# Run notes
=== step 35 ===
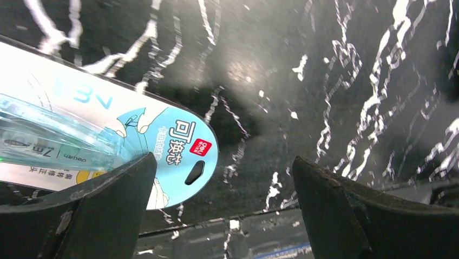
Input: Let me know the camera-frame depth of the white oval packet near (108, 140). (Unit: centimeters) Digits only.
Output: 13.3
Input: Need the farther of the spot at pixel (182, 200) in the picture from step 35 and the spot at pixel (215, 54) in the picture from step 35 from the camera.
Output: spot at pixel (182, 200) in the picture from step 35
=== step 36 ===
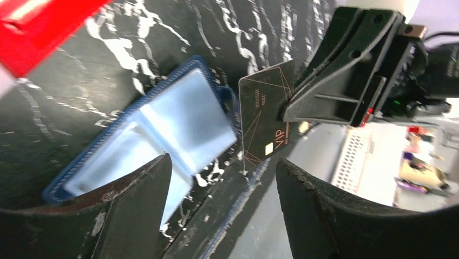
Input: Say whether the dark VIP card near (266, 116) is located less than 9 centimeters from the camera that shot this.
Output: No
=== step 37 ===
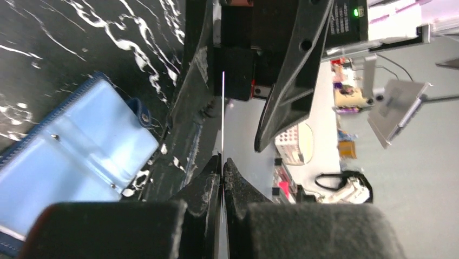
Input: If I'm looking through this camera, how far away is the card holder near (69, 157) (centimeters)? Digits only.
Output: 19.9
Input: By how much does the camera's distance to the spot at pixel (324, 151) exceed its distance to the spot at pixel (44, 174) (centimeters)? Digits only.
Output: 211.2
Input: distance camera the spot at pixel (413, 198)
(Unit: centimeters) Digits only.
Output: 231.5
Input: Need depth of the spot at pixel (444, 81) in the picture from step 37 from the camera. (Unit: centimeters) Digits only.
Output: 249.0
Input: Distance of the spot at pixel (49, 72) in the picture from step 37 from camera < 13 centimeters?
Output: No
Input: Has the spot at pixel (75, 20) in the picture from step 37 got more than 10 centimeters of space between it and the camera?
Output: Yes
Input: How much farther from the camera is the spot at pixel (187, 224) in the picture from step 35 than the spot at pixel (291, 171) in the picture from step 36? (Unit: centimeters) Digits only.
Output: 7.7
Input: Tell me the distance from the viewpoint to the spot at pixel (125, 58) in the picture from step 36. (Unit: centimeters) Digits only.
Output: 17.9
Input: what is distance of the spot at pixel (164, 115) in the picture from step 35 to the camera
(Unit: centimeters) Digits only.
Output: 13.7
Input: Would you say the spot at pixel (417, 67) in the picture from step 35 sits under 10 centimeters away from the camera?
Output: No
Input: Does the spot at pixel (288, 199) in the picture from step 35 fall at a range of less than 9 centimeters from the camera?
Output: No
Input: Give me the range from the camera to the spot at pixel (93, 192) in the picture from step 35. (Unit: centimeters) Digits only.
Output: 8.5
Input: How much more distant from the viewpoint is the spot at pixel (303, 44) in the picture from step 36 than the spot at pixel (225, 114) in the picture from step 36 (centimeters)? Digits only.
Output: 20.1
